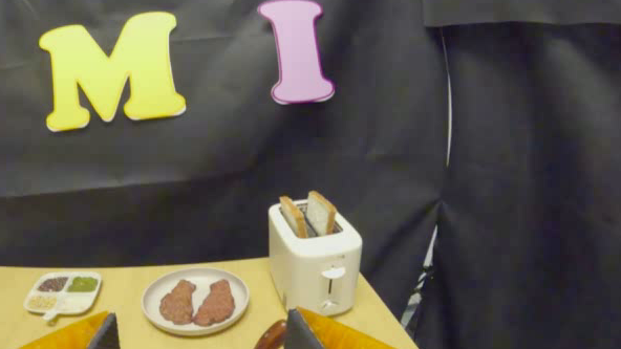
[request] For this image, determine the depth of the spot at x=138, y=305. In centimetres, please.
[reply] 55.0 centimetres.
[request] Where along the depth axis is the spot at x=312, y=160, counting from the camera (centimetres)?
[reply] 91.0 centimetres.
[request] Estimate depth: the divided dish seen at x=62, y=291. In centimetres, please.
[reply] 52.9 centimetres.
